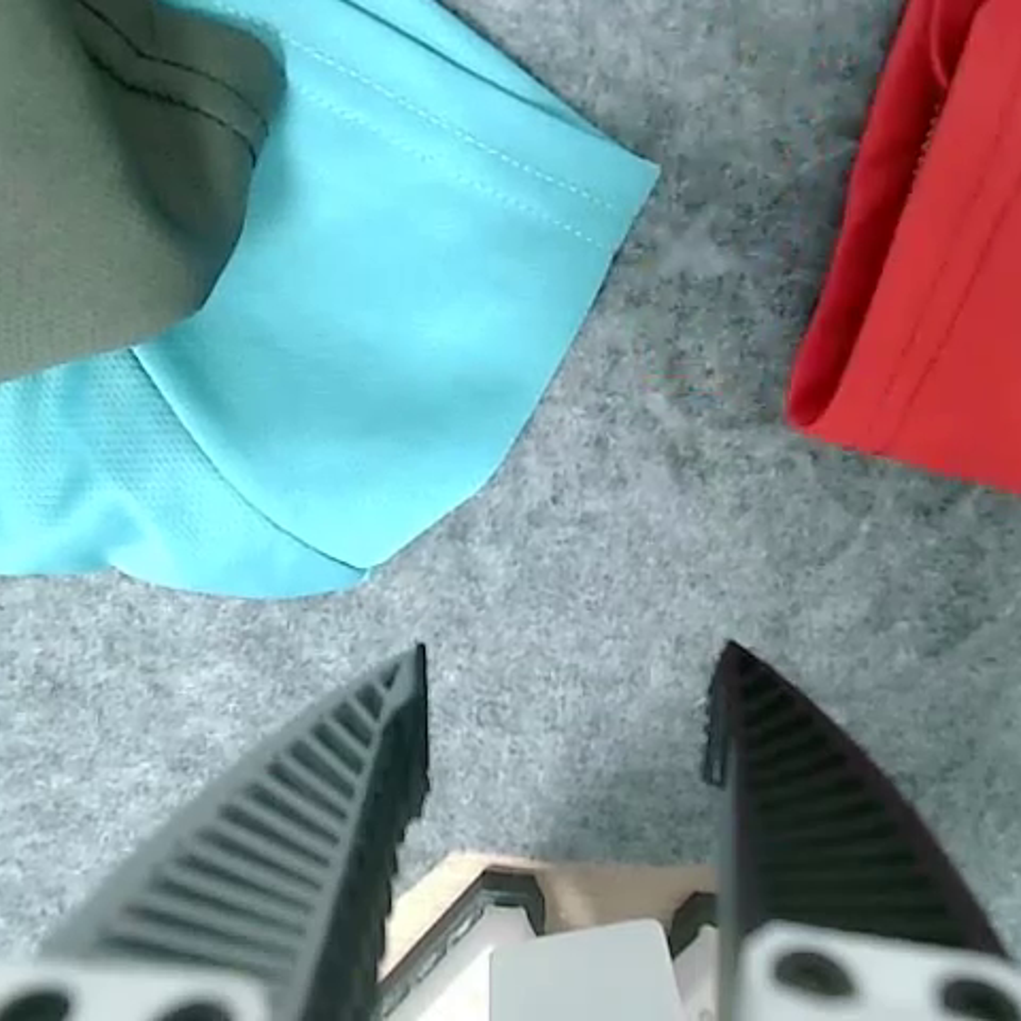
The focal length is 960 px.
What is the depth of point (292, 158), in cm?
17.8
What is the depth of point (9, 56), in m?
0.139
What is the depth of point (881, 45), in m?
0.180
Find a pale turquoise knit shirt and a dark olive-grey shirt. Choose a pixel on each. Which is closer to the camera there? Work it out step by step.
Pale turquoise knit shirt: at (349, 362), depth ~ 18.4 cm
Dark olive-grey shirt: at (32, 192), depth ~ 14.3 cm
Comparison: 14.3 < 18.4
Closer to the camera: dark olive-grey shirt
